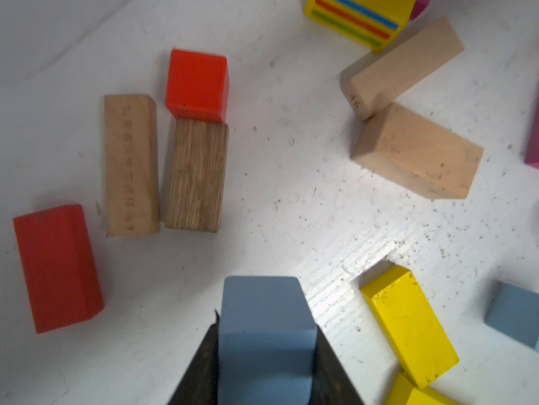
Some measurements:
If the blue block near (x=268, y=327) is struck on the side facing away from the red block near (x=51, y=233), which way does it get knocked from the camera's view, right or left?
Answer:
Left.
Suppose the picture is mirrored top-to-bottom. Is the red block near (x=51, y=233) then to the right or left of the blue block near (x=268, y=327)?
Answer:
Left.
If the gripper traveled in a straight line from the camera to each object, which trip would be shorter, the blue block near (x=268, y=327) or the red block near (x=51, y=233)?
Answer:
The blue block.
Suppose scene points in front of the lens get negative z values. Which object's z is the minimum of the two, the blue block near (x=268, y=327) or the red block near (x=51, y=233)?
Answer:
The red block.
